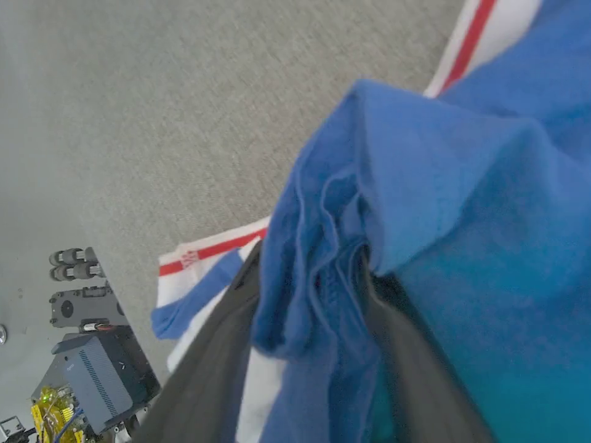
How far is the surface at (92, 118) away from the surface at (386, 48) (meters)? Number only. 0.154
Depth reading at the surface at (95, 83) (meters)? Number only. 0.164
Is the distance from the camera to the surface at (393, 44) smaller than the distance from the camera to the surface at (92, 118)? Reply YES or NO. YES
Give the depth of the surface at (198, 141) relative to the camera. I need it in meters. Number only. 0.137
Please give distance of the surface at (393, 44) from the surface at (175, 76). I need it in meters. Number only. 0.099
Tell me how far into the scene the surface at (175, 76) sits, measured from the camera. I need it in meters. Number only. 0.143
